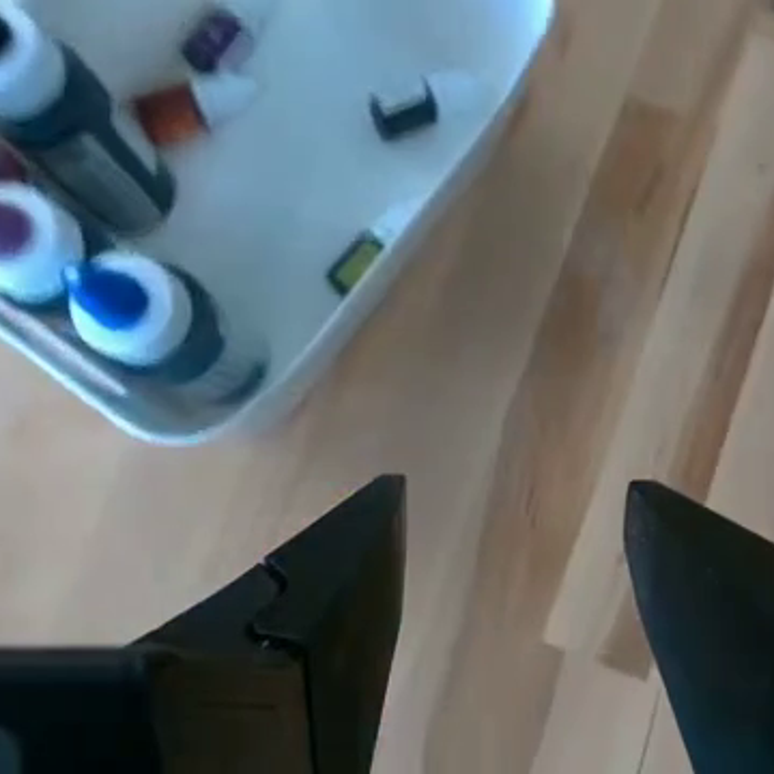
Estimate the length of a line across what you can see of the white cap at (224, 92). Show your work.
Physical span ≈ 2.5 cm
Edges: (196, 105), (251, 80)
Span in the image = √((251 − 196)² + (105 − 80)²) = 60 px
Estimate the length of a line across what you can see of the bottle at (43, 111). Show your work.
Physical span ≈ 3.2 cm
Edges: (12, 141), (89, 69)
Span in the image = √((89 − 12)² + (141 − 69)²) = 105 px
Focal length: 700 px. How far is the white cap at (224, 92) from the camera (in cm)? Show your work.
Distance = focal length × physical span / span in the image = 700 × 2.5 / 60 = 29.2 cm
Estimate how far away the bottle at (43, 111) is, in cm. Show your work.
Distance = focal length × physical span / span in the image = 700 × 3.2 / 105 = 21.3 cm
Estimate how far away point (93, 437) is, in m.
0.273
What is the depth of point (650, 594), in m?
0.096
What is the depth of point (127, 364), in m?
0.189
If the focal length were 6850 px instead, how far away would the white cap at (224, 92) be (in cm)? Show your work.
Distance = focal length × physical span / span in the image = 6850 × 2.5 / 60 = 285.4 cm
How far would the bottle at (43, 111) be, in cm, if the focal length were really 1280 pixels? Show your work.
Distance = focal length × physical span / span in the image = 1280 × 3.2 / 105 = 39.0 cm
